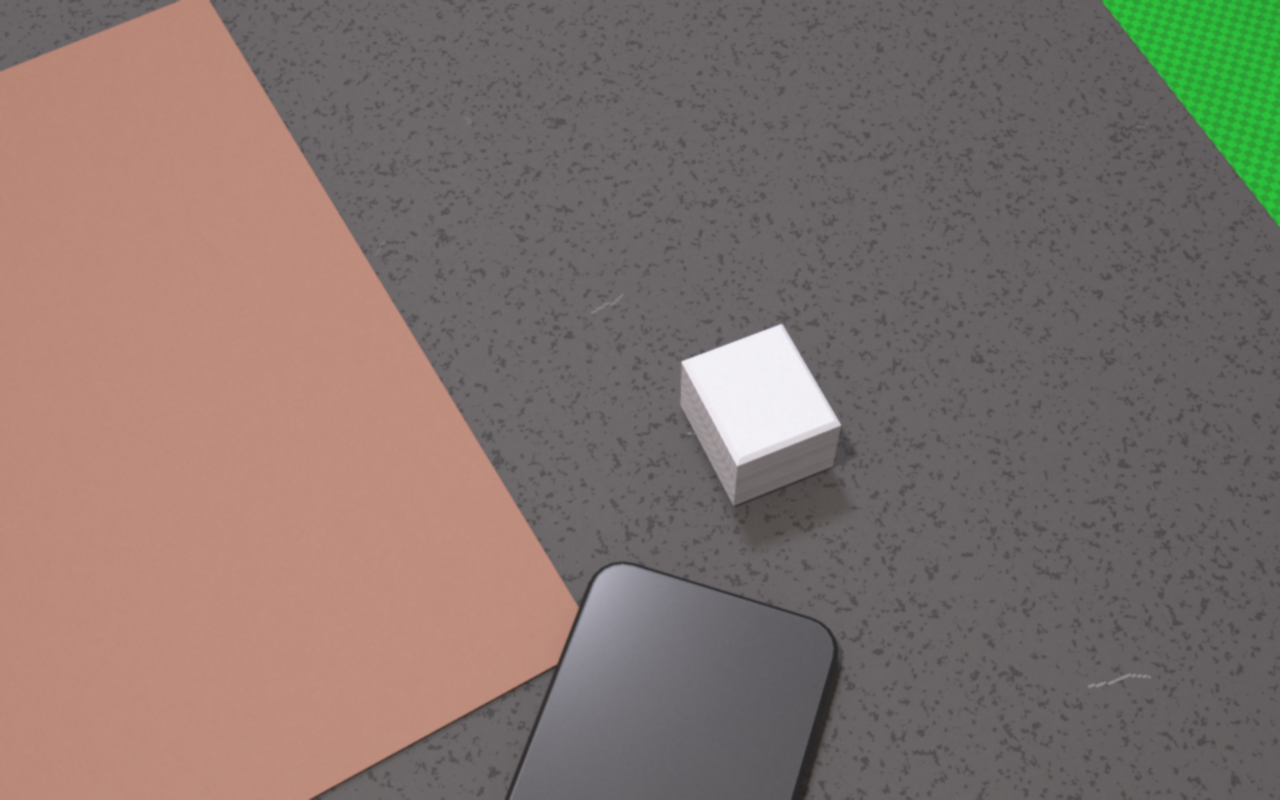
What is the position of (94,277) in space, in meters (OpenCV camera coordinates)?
(-0.169, -0.038, 0.482)

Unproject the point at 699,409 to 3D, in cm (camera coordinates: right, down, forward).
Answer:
(1.7, 0.3, 43.6)

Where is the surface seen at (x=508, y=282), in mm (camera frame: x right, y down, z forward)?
(-41, -36, 481)

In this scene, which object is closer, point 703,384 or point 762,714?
point 762,714

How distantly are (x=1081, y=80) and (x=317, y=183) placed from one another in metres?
0.256

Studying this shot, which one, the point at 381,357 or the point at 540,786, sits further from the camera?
the point at 381,357

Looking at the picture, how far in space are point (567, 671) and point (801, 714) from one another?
0.062m

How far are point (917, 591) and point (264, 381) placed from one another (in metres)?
0.200

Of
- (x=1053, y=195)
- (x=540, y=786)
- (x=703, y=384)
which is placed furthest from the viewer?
(x=1053, y=195)

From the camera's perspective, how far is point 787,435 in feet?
1.383

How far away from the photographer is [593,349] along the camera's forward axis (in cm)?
46.8

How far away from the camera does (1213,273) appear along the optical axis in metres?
0.480

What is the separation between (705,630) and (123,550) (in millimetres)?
164

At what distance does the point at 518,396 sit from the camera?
460 mm

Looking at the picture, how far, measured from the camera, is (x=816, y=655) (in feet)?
1.339

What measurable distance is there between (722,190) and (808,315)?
2.15 inches

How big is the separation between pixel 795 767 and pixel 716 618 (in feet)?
0.147

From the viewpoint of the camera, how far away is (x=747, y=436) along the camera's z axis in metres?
0.422

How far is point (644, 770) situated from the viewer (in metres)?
0.393

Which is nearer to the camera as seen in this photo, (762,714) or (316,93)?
(762,714)

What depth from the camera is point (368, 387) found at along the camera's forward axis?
0.460 meters

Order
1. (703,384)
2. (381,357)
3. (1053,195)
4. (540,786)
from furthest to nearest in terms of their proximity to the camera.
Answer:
(1053,195), (381,357), (703,384), (540,786)

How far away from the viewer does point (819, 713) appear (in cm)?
40.1
